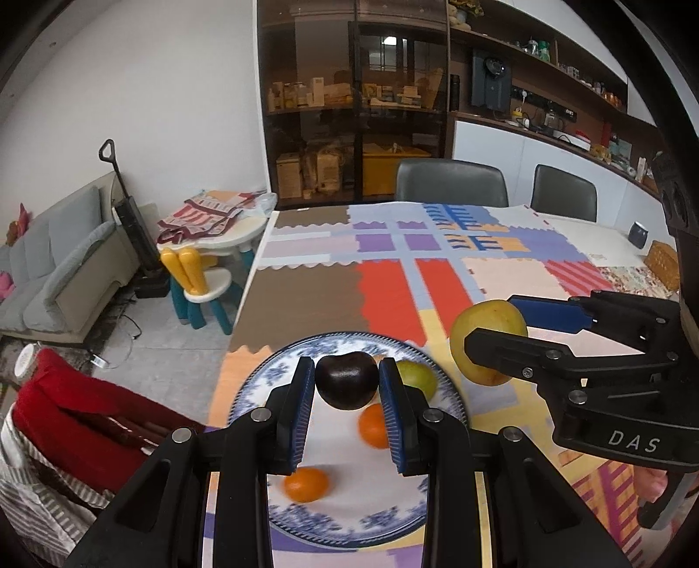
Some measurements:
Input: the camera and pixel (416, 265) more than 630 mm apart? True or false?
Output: false
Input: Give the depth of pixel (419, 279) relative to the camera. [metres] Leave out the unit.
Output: 0.392
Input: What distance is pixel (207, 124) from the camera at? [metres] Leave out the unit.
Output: 1.147
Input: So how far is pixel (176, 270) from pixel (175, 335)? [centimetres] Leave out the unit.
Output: 45.2
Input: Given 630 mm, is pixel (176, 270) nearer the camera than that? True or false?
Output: false
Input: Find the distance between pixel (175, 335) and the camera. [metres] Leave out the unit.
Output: 1.265
